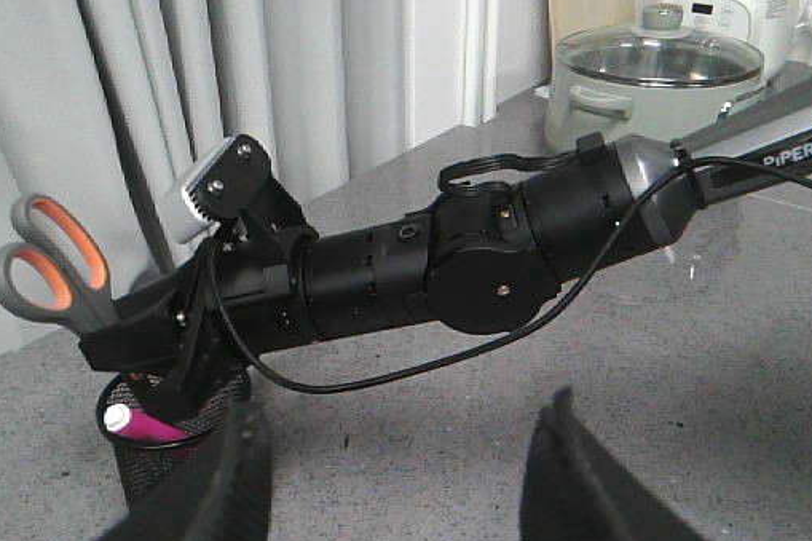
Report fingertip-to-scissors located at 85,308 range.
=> approx 14.0 inches
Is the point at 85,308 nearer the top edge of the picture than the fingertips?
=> yes
